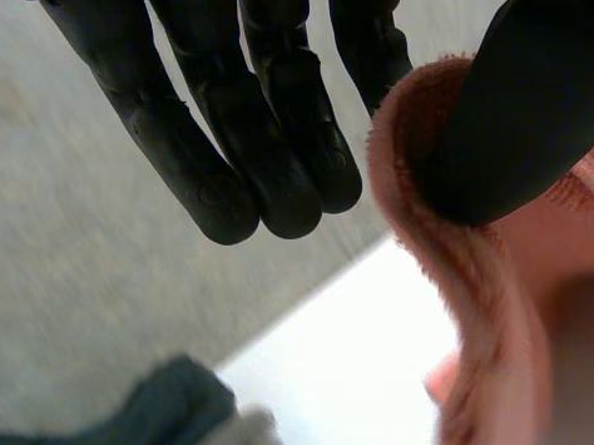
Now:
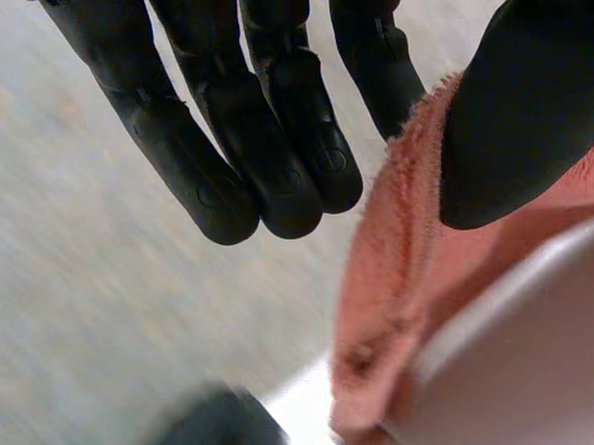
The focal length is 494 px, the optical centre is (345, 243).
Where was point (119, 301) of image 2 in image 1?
[72, 284]
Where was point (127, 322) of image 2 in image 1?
[80, 304]
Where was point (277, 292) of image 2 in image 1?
[222, 272]
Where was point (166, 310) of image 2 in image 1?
[117, 291]
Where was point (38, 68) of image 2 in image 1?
out of view
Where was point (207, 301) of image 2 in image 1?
[156, 282]
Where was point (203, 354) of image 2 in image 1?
[154, 330]
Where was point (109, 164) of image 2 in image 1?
[58, 155]
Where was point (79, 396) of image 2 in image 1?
[35, 374]
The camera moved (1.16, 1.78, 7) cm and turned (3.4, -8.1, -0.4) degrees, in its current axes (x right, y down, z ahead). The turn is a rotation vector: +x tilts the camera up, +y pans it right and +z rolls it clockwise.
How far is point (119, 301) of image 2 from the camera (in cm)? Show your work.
Match in image 1: (72, 284)
Lens distortion: small
With the camera's turn undone = (72, 284) rotated by (-3.4, 8.1, 0.4) degrees = (155, 309)
Parallax in x = 155 − 119 = 36 px
Pixels from centre = 155 − 345 = -190 px
Depth = (focal length × move right − pixels from centre × move ahead) ÷ parallax = (494 × 1.16 − (-190) × 7) ÷ 36 = (573.04 − (-1330)) ÷ 36 = 1903.04 ÷ 36 = 52.9 cm
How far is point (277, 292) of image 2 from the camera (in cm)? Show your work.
Match in image 1: (222, 272)
Lens distortion: small
With the camera's turn undone = (222, 272) rotated by (-3.4, 8.1, 0.4) degrees = (293, 300)
Parallax in x = 293 − 277 = 16 px
Pixels from centre = 293 − 345 = -52 px
Depth = (focal length × move right − pixels from centre × move ahead) ÷ parallax = (494 × 1.16 − (-52) × 7) ÷ 16 = (573.04 − (-364)) ÷ 16 = 937.04 ÷ 16 = 58.6 cm
